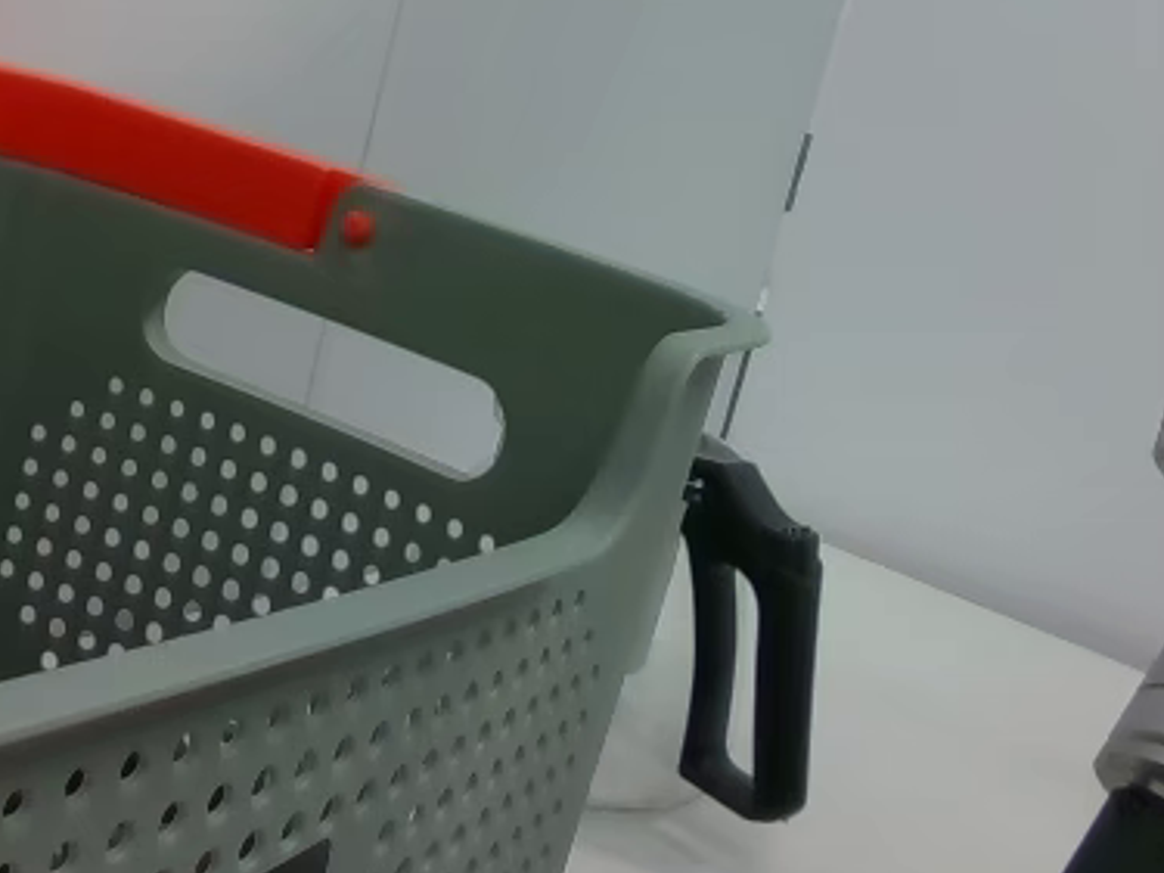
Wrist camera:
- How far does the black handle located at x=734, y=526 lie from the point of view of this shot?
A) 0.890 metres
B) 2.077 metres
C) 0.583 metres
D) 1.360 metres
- C)
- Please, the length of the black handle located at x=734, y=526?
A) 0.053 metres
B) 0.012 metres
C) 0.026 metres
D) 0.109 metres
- D)
